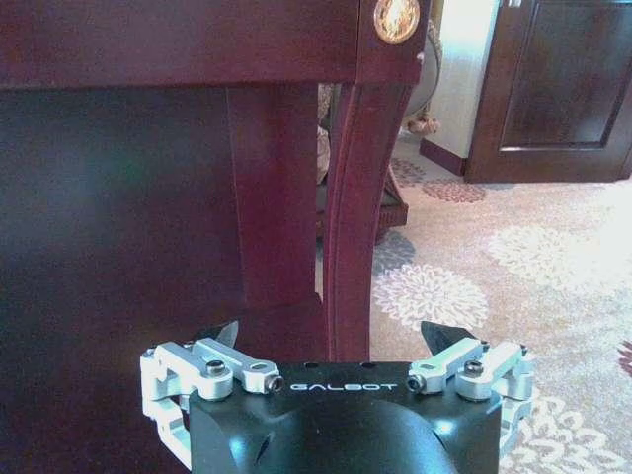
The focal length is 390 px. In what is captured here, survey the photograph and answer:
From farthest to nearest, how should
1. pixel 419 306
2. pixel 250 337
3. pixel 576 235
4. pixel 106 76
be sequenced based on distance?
pixel 576 235
pixel 419 306
pixel 250 337
pixel 106 76

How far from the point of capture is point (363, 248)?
1.788 feet

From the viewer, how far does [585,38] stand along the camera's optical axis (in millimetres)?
1625

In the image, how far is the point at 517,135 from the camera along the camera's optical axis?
5.999 ft

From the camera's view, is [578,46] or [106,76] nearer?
[106,76]

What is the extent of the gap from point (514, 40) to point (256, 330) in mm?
1614

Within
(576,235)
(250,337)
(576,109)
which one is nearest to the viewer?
(250,337)

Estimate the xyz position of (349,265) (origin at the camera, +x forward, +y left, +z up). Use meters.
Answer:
(0.555, -0.053, -0.037)

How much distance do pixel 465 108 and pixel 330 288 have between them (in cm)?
168.3

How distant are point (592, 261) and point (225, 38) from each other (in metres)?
1.443

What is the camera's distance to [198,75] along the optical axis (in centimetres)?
33.4

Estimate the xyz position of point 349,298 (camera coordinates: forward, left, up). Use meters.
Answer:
(0.581, -0.056, -0.089)

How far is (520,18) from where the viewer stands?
1579 millimetres

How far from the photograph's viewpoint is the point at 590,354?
3.101 ft

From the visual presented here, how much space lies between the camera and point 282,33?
1.084 feet

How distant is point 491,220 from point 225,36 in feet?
4.884

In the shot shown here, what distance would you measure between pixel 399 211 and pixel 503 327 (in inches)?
19.11

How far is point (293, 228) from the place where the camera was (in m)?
0.912

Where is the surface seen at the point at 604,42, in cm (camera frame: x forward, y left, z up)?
(163.7, -124.8, 83.9)

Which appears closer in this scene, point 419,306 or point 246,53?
point 246,53

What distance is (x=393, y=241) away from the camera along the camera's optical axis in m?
1.432

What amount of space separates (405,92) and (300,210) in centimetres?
51.7
